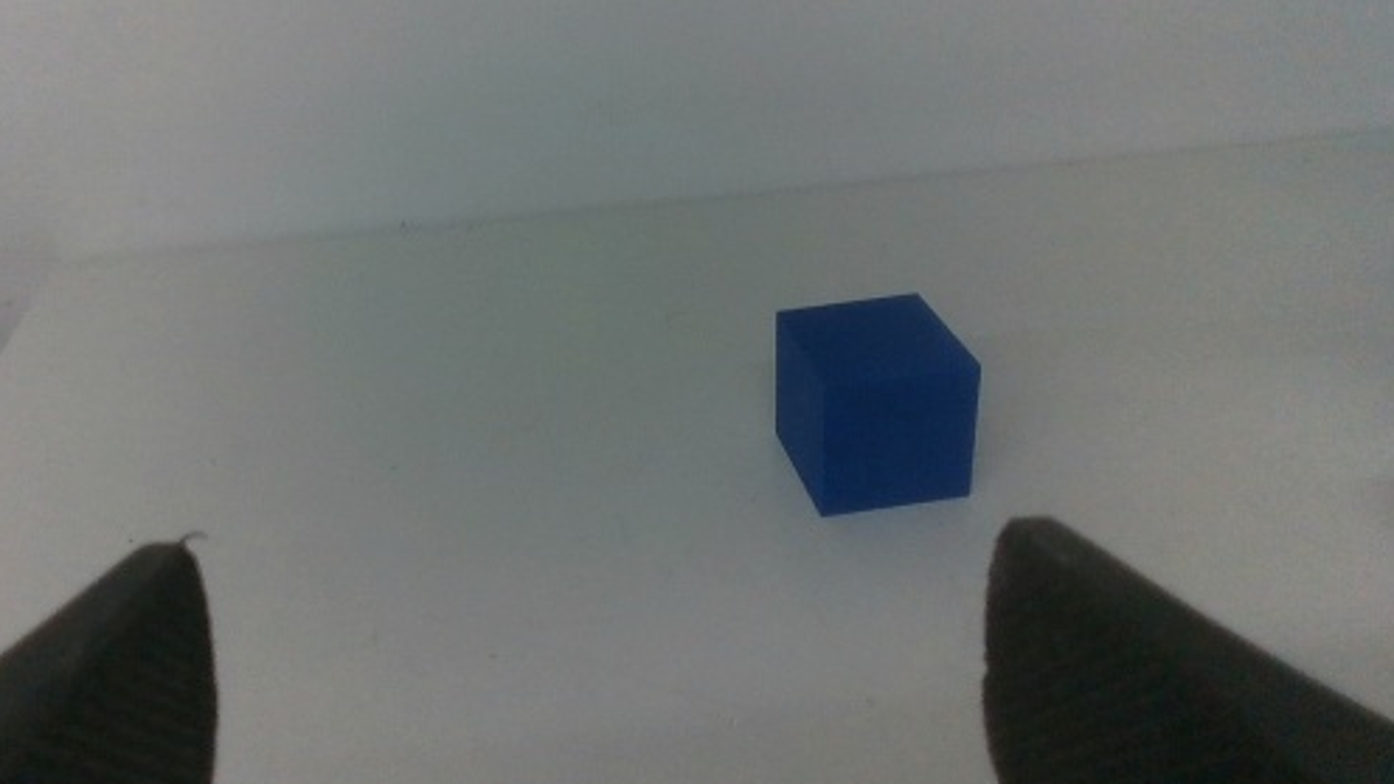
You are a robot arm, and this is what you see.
Input: Give your best guess for how wide the blue cube at column 878, row 372 is. Measure in centimetres.
Output: approx. 6.7 centimetres
